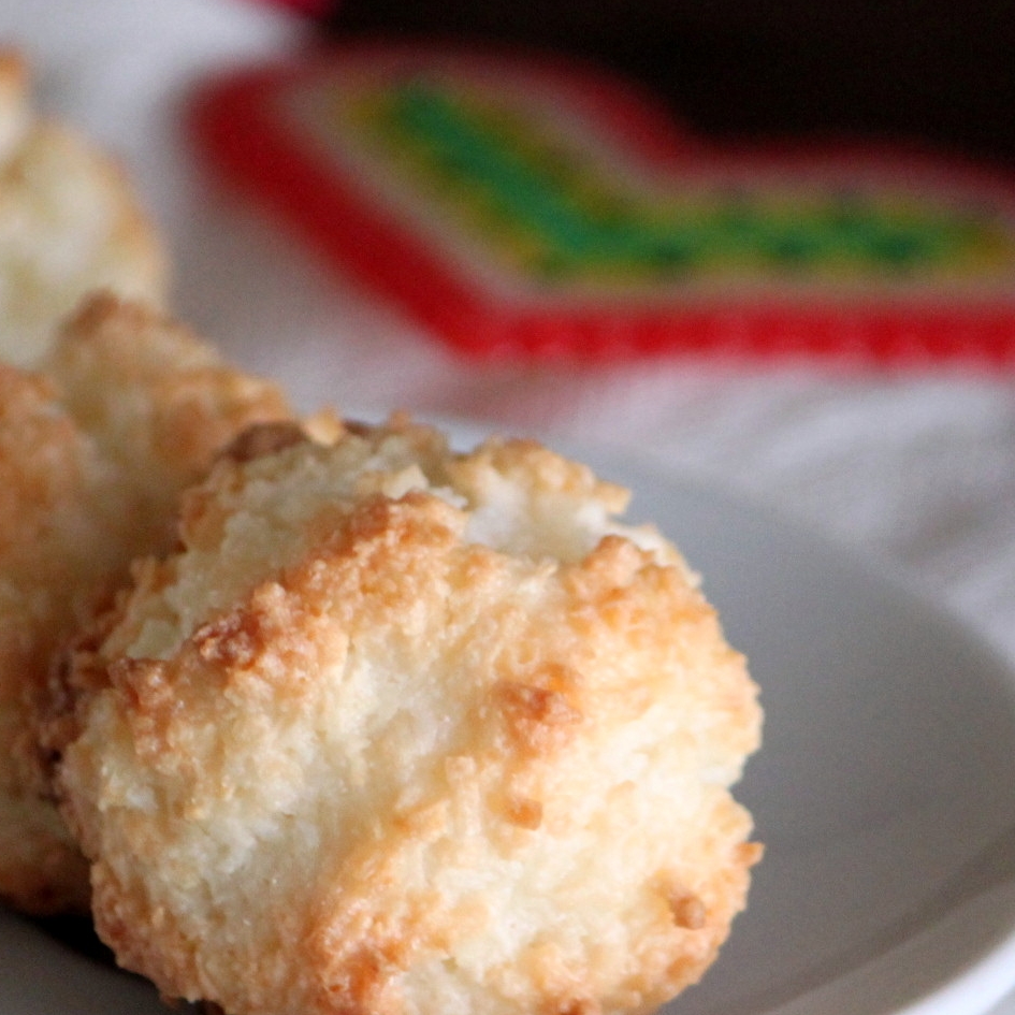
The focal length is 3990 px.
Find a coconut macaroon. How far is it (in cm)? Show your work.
Position in the image: (410, 757)
Edges: (68, 652), (754, 858)
Apparent size = √((754 − 68)² + (858 − 652)²) = 716 px
Actual size ≈ 5.0 cm
Distance = focal length × actual size / apparent size = 3990 × 5.0 / 716 = 27.9 cm
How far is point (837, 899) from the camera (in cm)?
30.8
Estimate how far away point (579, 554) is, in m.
0.291
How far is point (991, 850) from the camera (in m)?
0.306
